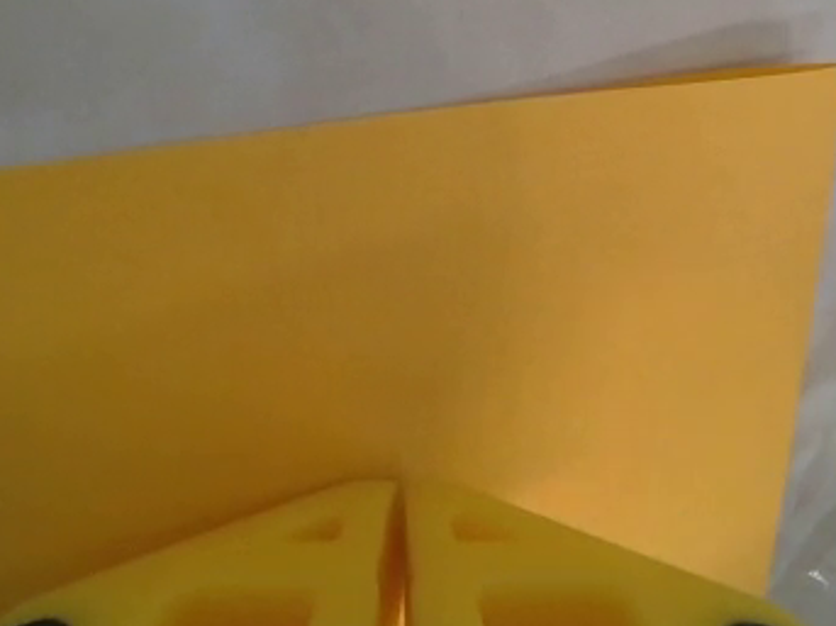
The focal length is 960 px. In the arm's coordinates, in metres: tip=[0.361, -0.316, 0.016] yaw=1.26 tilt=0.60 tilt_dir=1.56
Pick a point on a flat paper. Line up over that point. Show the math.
Flat paper: pixel (357, 288)
Where the gripper would land: (396, 523)
Offset right in the picture ~ -0.005 m
Offset up in the picture ~ 0.027 m
Picture right, in the arm's axes = (cos(yaw), sin(yaw)) = (cos(1.26), sin(1.26)) = (0.306, 0.952)
Picture up, in the arm's axes = (-sin(yaw), cos(yaw)) = (-0.952, 0.306)
Move = offset right * picture right + offset up * picture up = -0.005 * (0.306, 0.952) + 0.027 * (-0.952, 0.306) = (-0.027, 0.004) m
Goal = tip + move = (0.361, -0.316) + (-0.027, 0.004) = (0.334, -0.312) m
Length of the move = sqrt((-0.027)**2 + 0.004**2) = 0.027 m
Already lined up (within 0.02 m)? 0.027 >= 0.02, so no
